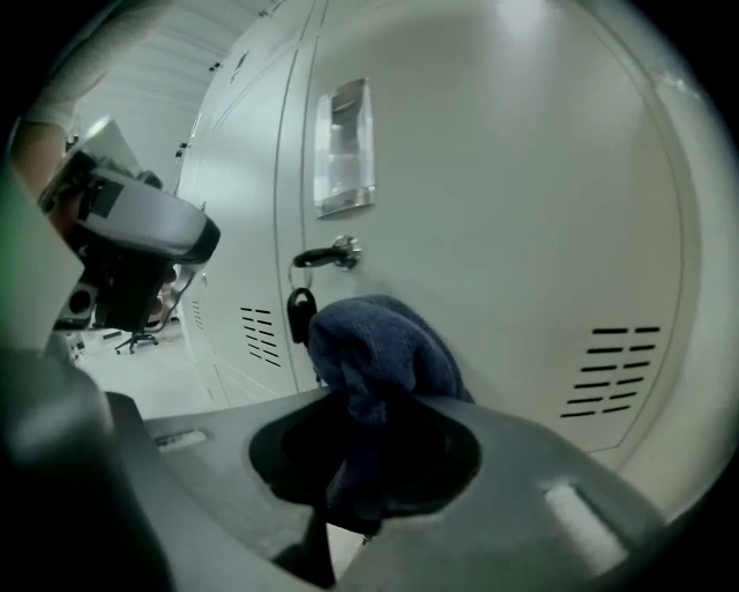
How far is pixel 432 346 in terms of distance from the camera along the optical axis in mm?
85

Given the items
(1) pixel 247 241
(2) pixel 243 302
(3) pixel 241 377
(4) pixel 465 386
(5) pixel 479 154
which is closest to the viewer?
(5) pixel 479 154

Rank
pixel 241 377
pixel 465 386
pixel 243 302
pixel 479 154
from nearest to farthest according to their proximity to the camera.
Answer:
pixel 479 154, pixel 465 386, pixel 243 302, pixel 241 377

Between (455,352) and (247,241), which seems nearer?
(455,352)

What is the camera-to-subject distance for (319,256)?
9.1 centimetres

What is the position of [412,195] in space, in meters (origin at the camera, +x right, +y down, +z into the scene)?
(0.021, -0.050, 0.080)

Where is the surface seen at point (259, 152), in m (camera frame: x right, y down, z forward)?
(-0.109, -0.141, 0.124)

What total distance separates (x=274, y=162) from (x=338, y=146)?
0.071 metres

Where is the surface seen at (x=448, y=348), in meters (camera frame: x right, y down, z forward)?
(0.042, 0.028, 0.087)

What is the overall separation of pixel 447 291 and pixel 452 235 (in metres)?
0.027

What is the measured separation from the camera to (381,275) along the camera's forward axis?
9.5 centimetres

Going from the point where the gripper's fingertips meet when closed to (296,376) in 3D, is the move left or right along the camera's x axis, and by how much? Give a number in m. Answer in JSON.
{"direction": "left", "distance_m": 0.064}

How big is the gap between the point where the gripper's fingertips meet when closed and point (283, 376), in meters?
0.106

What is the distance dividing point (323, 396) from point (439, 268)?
0.084 m

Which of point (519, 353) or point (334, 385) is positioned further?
point (334, 385)

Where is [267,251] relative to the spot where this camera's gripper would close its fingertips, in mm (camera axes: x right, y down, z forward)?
(-82, -91, 29)

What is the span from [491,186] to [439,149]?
3.1 centimetres

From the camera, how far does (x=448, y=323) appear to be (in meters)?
0.084

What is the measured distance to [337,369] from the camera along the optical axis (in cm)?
9.3

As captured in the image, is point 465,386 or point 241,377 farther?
point 241,377

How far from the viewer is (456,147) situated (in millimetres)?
65

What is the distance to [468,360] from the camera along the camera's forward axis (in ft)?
0.272

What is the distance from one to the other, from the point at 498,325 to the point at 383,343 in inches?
2.24

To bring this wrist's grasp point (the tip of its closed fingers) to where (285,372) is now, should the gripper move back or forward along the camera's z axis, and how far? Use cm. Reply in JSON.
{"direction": "forward", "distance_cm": 5.2}

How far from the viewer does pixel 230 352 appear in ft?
0.735

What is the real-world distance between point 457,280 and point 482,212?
0.112 ft

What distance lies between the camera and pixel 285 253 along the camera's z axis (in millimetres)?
126
